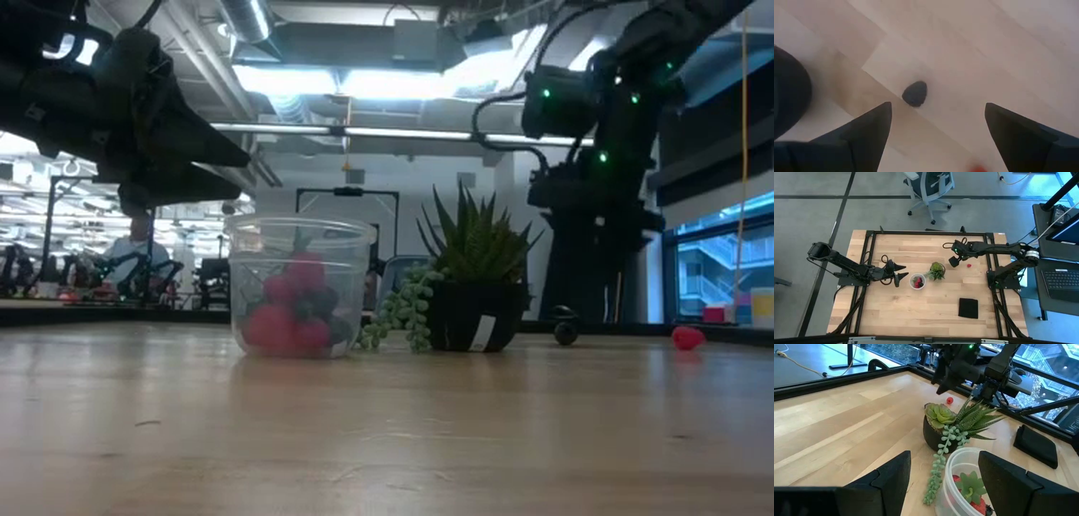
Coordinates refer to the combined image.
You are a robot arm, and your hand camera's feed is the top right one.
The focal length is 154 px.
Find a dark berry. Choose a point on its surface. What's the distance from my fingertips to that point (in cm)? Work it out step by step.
Where the fingertips would meet: at (941, 112), depth ≈ 10.9 cm
Dark berry: at (915, 93), depth ≈ 15.9 cm
Forward = object depth - fingertip depth = 15.9 - 10.9 = 5.0 cm
Right of the fingertips ≈ -2.2 cm
Down from the fingertips ≈ -1.1 cm
Distance = sqrt(forward^2 + right^2 + down^2) = sqrt(5.0^2 + (-2.2)^2 + (-1.1)^2) = 5.6 cm
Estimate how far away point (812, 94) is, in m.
0.17
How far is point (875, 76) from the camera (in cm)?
17.1
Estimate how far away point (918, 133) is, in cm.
17.3
